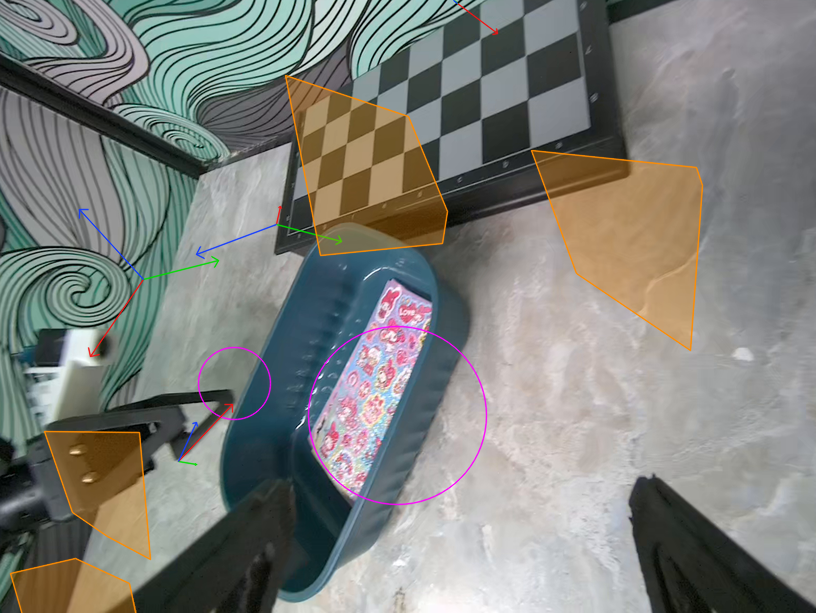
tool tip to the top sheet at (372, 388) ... 24 cm
